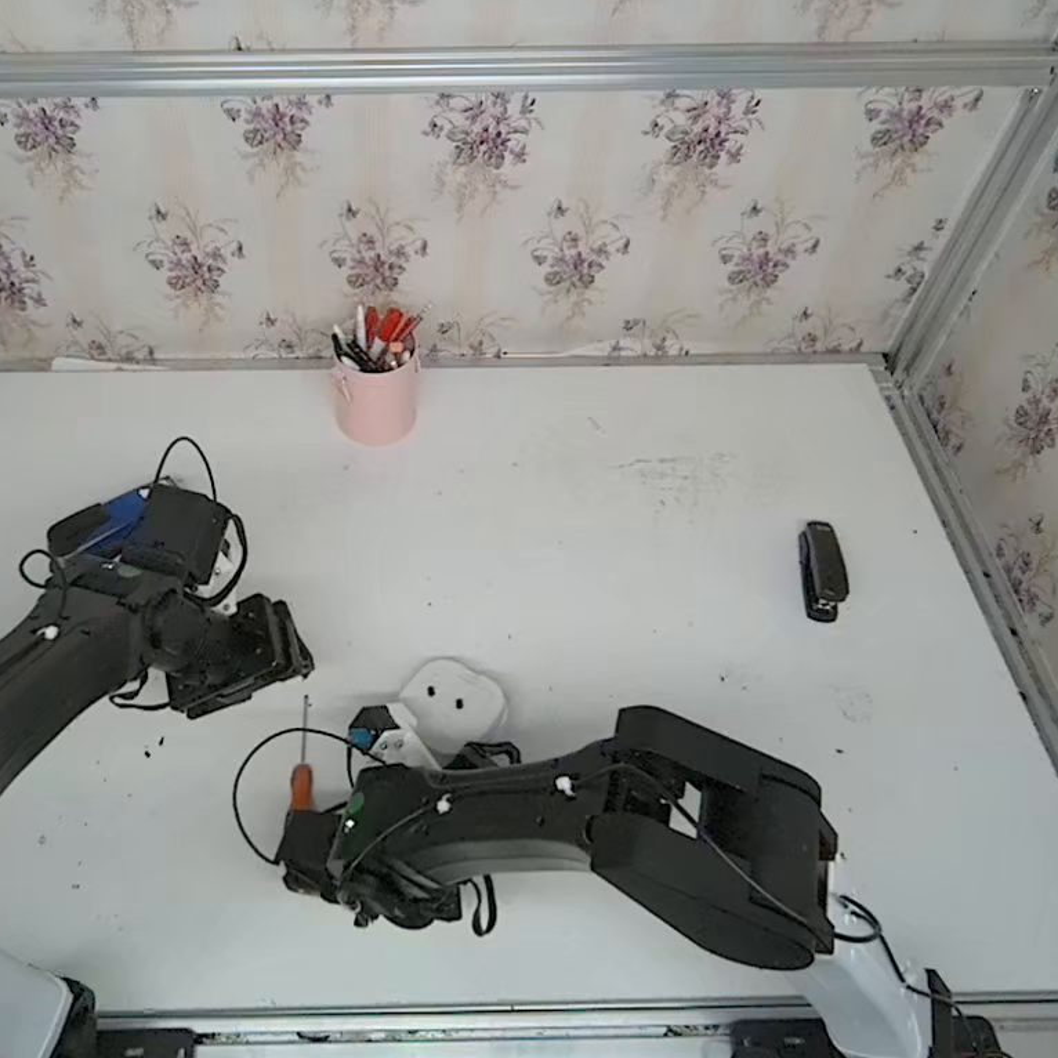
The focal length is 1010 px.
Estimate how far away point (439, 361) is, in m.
1.271
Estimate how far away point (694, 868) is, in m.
0.497
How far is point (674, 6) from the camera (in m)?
0.953
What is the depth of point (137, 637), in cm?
63.3
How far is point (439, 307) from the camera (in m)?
1.198
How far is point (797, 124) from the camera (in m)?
1.049
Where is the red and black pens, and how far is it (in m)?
(379, 341), 1.111 m
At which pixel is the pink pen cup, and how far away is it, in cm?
(373, 408), 114.0 cm
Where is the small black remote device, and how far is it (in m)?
(823, 575), 0.996 m
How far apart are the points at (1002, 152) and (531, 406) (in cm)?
55.5
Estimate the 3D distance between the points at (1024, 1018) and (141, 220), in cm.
108.5
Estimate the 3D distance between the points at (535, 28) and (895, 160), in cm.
42.5
